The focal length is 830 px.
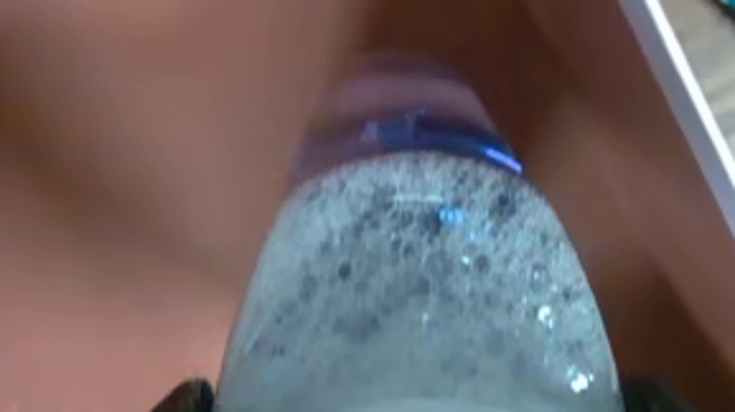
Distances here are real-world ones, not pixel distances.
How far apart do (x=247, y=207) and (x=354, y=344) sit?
135 millimetres

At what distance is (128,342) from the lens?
0.23 metres

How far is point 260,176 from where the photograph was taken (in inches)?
8.33

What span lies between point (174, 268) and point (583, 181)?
4.24 inches

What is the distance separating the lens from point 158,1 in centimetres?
19.8

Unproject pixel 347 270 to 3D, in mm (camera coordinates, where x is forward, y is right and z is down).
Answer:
(90, -2, 7)

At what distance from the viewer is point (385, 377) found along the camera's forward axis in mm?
79

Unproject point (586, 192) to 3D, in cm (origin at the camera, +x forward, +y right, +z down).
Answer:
(21.1, 5.7, -0.4)

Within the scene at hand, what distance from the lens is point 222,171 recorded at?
21.1 centimetres

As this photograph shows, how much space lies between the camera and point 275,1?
7.81 inches

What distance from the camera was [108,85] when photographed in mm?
204

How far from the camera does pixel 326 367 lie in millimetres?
82

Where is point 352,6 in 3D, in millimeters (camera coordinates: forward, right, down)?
(199, -3, -49)

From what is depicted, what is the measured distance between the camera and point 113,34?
0.20 m

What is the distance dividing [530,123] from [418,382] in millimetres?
138

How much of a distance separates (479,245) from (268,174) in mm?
130

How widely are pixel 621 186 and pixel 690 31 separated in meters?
0.04

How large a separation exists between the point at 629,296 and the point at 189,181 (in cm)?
11.9
